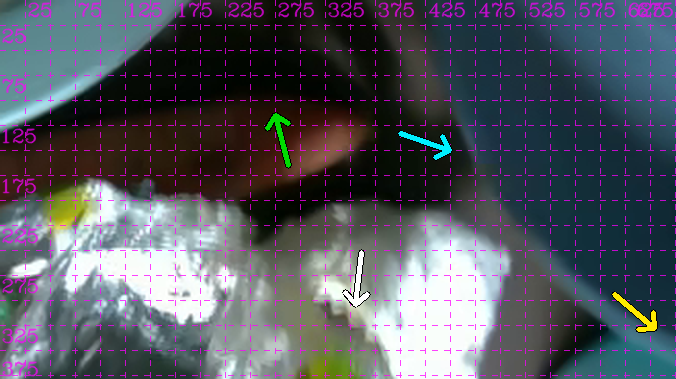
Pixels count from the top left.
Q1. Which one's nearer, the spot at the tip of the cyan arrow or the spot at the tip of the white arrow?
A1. Looking at the spot at the tip of the cyan arrow and the spot at the tip of the white arrow, what sits nearer the lens is the spot at the tip of the white arrow.

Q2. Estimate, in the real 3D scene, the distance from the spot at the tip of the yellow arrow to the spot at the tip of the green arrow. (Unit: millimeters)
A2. As the crow flies, the spot at the tip of the yellow arrow to the spot at the tip of the green arrow is 73 millimetres.

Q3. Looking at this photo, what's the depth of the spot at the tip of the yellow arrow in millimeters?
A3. From the lens, the spot at the tip of the yellow arrow is about 116 millimetres away.

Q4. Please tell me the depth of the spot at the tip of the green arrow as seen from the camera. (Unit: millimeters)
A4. The spot at the tip of the green arrow appears at a camera distance of 126 millimetres.

